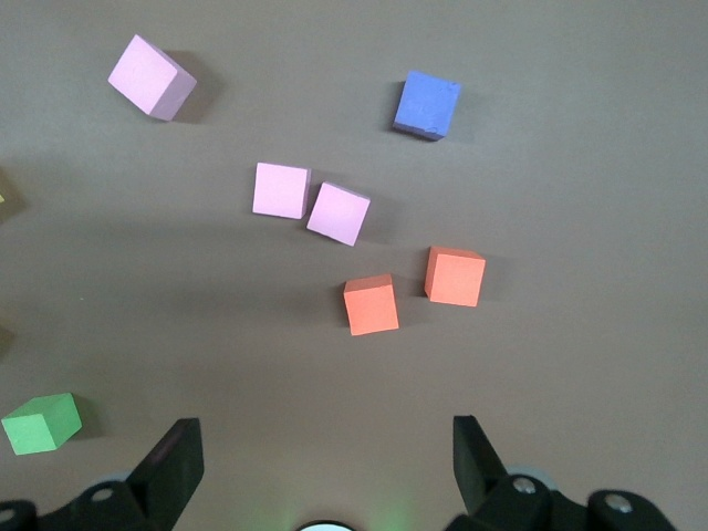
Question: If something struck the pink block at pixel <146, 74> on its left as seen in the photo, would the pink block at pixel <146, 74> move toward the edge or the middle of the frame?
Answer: the middle

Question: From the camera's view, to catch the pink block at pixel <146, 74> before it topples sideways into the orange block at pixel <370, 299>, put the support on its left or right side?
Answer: right

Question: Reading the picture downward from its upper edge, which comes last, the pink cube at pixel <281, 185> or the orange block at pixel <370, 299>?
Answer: the orange block

